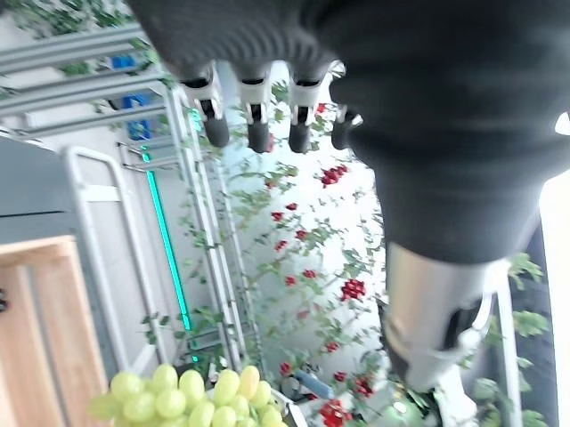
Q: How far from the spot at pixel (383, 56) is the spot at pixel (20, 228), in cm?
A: around 59.1 cm
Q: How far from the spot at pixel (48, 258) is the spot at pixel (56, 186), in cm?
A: around 25.8 cm
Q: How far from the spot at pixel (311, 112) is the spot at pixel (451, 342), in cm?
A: around 12.7 cm
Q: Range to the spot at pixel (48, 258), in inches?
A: around 14.5 in
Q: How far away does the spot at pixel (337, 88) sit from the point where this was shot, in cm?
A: around 6.7 cm
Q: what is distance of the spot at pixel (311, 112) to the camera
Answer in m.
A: around 0.154 m
